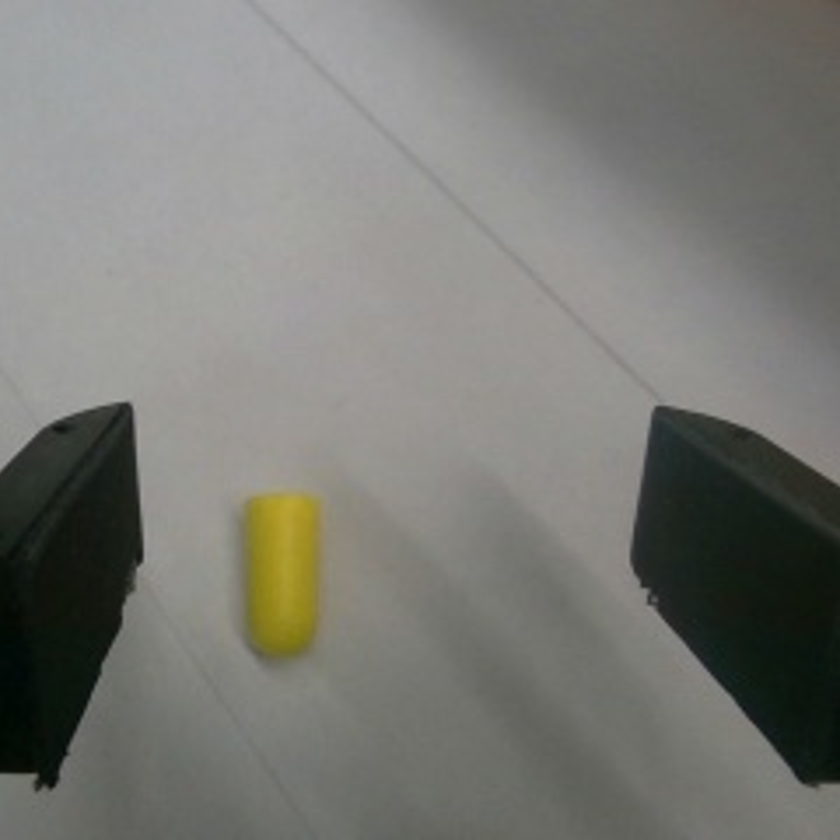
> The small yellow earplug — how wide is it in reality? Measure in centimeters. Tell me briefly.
Looks like 1.0cm.
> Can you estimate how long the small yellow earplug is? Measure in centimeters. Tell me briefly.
around 2.5cm
